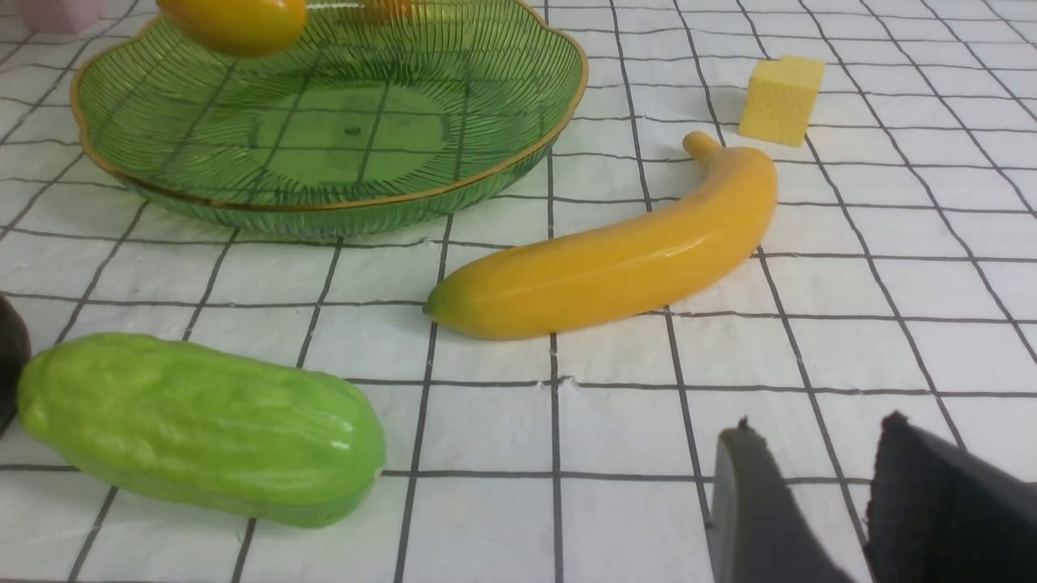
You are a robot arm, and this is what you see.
- With the gripper opened to 3 inches, will the gourd near (202, 425) fit between the fingers? Yes or no?
= yes
- Hey, which is nearer the camera, the gourd near (202, 425) or the banana near (616, 259)?
= gourd
- How long is the gourd near (202, 425) please? Use inches.
= 4.4
